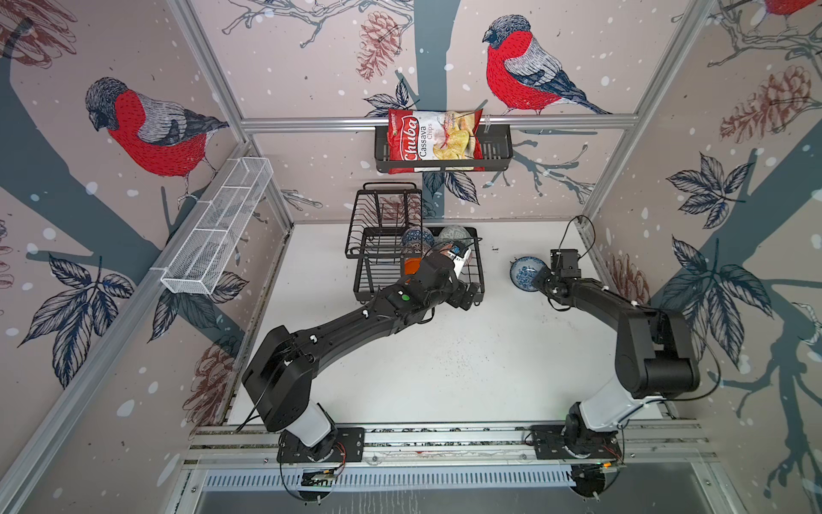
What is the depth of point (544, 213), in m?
1.274
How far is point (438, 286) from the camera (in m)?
0.629
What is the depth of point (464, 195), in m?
1.228
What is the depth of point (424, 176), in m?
1.153
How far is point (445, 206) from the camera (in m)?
1.265
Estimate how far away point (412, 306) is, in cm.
58.7
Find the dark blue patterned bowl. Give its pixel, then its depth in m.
(418, 237), 1.140 m
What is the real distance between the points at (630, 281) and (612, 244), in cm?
16.7
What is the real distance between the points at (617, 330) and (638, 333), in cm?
3.3
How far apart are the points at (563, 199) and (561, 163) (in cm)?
17.6
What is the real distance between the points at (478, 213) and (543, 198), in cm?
25.7
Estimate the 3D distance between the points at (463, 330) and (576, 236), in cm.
62.3
